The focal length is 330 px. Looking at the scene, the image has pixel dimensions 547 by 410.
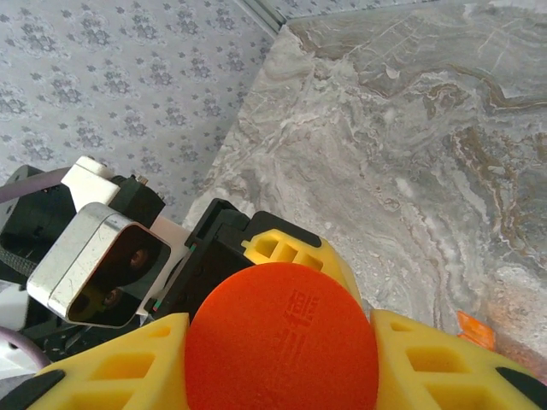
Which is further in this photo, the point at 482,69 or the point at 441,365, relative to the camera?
the point at 482,69

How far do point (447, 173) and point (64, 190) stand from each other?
0.368 m

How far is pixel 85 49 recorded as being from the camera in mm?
583

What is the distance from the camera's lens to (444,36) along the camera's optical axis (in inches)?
17.18

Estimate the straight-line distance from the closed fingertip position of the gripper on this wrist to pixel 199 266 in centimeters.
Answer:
9.4

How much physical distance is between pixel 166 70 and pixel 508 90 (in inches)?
23.13

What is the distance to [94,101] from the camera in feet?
2.027

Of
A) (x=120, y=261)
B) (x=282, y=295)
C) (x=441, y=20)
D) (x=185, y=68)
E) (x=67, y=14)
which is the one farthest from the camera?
(x=185, y=68)

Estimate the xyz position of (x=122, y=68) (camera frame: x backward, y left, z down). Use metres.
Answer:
(-0.628, 0.288, -0.259)

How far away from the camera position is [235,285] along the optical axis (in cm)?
8.8

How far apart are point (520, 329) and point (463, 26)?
1.194 ft

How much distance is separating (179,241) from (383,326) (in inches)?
5.12

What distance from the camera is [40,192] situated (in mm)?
184

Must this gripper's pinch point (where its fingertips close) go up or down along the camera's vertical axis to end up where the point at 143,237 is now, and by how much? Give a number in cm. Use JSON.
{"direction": "up", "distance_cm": 2.3}

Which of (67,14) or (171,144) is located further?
(171,144)

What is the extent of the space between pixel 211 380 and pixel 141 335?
0.065 feet

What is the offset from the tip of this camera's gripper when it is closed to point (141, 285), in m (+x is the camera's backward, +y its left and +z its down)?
(-0.054, 0.060, 0.000)

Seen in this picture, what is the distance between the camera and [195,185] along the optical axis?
79.7 cm

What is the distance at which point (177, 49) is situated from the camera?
0.673 metres

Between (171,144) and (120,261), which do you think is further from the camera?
(171,144)

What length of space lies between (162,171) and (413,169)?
53.5cm

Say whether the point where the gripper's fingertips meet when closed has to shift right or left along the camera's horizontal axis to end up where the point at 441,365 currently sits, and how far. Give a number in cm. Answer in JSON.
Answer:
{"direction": "right", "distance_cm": 3.1}

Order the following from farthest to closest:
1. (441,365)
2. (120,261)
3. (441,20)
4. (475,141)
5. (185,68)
(185,68) > (441,20) > (475,141) > (120,261) > (441,365)

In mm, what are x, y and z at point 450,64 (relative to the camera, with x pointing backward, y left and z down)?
(-416, -222, -178)

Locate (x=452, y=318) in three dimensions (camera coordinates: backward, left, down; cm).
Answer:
(-32.6, -17.5, 11.1)

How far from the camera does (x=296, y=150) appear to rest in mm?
562

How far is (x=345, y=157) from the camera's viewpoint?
484 millimetres
